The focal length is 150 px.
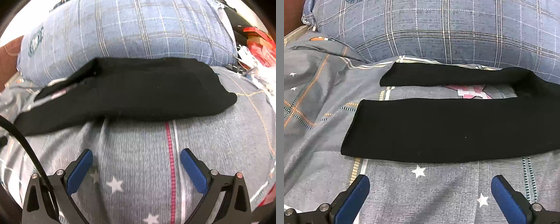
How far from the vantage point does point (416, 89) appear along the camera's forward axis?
0.903 ft

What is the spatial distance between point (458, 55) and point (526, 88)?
0.724 feet

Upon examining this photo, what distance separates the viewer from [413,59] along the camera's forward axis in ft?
1.292

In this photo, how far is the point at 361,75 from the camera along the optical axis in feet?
1.138

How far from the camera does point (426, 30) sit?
0.367 meters

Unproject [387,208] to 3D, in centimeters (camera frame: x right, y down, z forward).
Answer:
(-3.9, 10.3, 13.0)

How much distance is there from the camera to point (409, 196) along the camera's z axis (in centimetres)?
14.0

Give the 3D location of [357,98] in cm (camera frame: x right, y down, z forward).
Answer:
(-12.6, -2.8, 26.6)

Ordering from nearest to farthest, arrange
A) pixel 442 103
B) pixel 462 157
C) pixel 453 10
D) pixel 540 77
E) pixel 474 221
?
pixel 474 221
pixel 462 157
pixel 442 103
pixel 453 10
pixel 540 77

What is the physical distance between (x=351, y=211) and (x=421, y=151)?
117 millimetres

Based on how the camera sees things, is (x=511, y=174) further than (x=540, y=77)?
No

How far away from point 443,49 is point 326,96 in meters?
0.334

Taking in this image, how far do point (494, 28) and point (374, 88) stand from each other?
37.0cm

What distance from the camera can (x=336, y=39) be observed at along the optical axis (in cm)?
37.5

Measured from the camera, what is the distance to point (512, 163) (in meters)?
0.158

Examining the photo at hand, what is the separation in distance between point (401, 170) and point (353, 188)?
0.294 ft

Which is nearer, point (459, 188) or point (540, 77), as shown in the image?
point (459, 188)

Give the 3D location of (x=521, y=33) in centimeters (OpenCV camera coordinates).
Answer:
(30.2, -26.3, 33.3)

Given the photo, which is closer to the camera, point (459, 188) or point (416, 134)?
point (459, 188)

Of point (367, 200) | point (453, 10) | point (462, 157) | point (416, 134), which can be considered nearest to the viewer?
point (367, 200)

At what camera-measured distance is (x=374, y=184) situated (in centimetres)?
15.2

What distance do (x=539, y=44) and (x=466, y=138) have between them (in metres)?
0.453

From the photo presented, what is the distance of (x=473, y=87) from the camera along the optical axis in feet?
0.940
